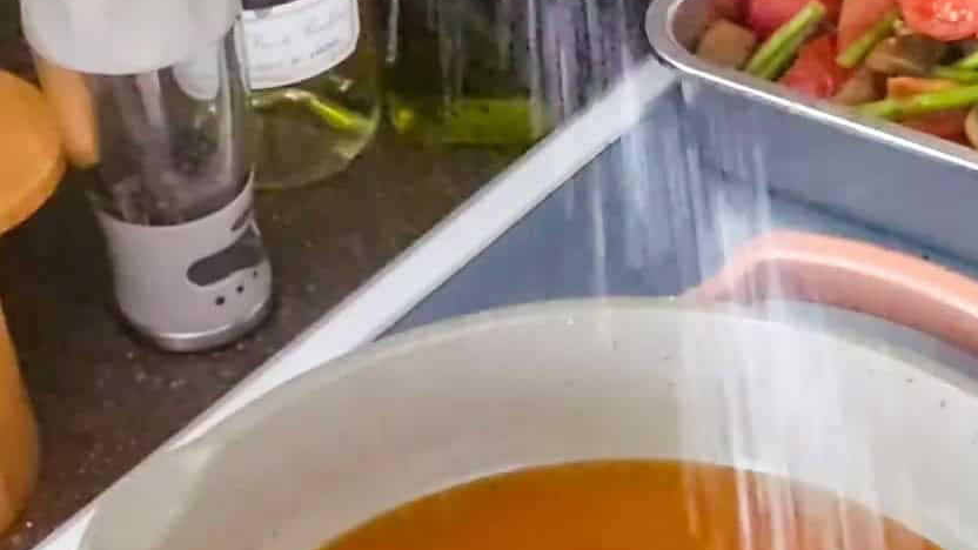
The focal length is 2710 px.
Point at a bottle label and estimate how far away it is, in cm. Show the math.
Position in the image: (301, 35)
Edges: (247, 72), (355, 0)
Size in pixels = sqrt((355 - 247)^2 + (72 - 0)^2) = 130 px
Actual size ≈ 4.1 cm
Depth = focal length * actual size / size in pixels = 2710 * 4.1 / 130 = 85.5 cm
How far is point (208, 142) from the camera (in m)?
0.819
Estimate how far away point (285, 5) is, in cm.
84.4
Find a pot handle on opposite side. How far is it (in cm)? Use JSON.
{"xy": [883, 295], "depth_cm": 75.2}
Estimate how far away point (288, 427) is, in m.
0.718
